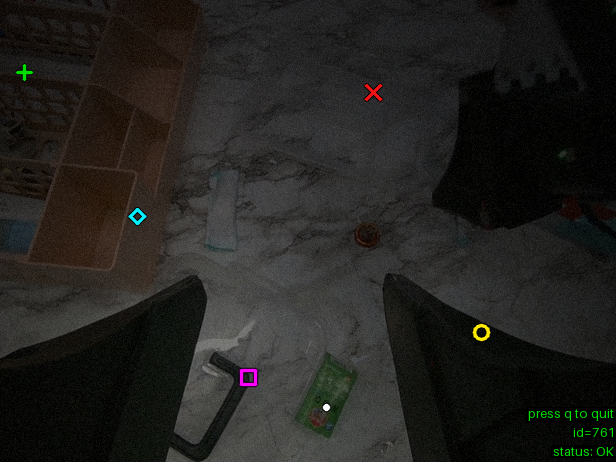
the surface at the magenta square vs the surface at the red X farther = surface at the red X
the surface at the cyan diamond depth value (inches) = 12.2
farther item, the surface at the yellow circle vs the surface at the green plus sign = surface at the green plus sign
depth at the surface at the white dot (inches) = 12.5
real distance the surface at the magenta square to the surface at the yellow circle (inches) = 10.7
